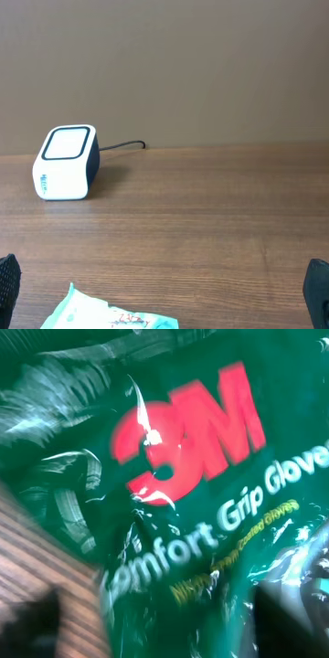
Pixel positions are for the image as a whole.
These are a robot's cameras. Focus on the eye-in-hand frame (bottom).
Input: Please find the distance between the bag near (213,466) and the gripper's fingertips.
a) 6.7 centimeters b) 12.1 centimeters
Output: a) 6.7 centimeters
